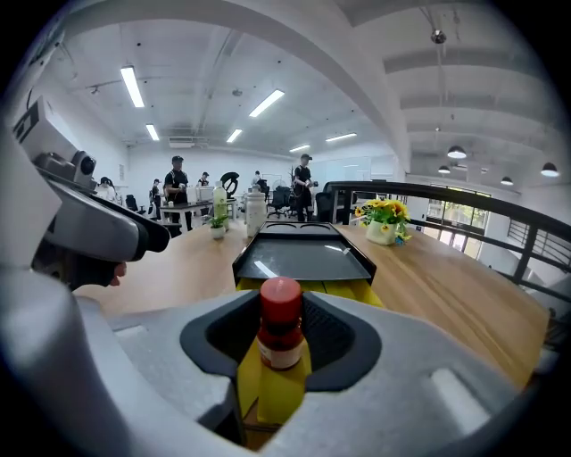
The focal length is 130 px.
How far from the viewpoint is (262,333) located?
95mm

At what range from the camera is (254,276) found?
17.7cm

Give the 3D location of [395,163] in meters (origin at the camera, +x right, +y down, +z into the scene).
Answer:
(3.843, -2.201, 3.633)

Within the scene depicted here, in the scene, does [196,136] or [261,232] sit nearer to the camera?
[261,232]

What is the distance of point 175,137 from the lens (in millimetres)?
3609

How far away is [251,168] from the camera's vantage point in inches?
218.66

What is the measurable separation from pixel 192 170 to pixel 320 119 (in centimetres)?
520.4

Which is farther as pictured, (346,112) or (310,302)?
(346,112)

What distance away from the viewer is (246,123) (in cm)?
412.0

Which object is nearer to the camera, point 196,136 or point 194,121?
point 194,121

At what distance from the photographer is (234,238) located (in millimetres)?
488

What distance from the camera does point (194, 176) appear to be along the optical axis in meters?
4.62

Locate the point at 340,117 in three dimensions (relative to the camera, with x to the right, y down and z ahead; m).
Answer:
(1.897, -3.738, 3.644)

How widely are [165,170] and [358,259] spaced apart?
21.314 ft

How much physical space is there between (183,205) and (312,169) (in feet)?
17.30

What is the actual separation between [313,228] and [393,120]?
3286 mm

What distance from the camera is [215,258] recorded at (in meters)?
0.34

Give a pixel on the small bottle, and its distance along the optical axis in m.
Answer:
(281, 344), 0.092 m
